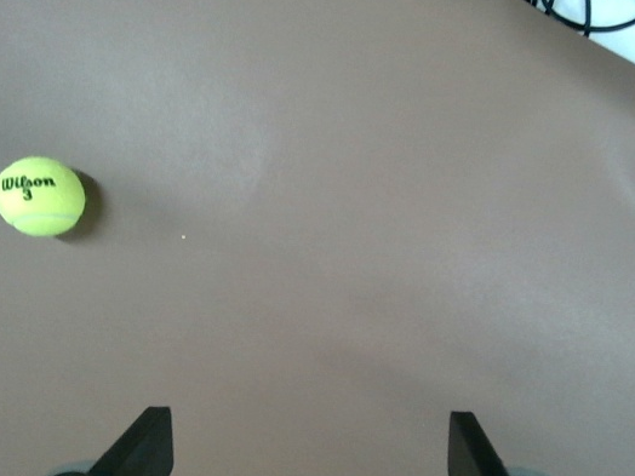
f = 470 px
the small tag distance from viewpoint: can't see any small tag
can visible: 0
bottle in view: 0
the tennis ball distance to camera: 403 mm
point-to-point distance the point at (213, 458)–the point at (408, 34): 460 mm
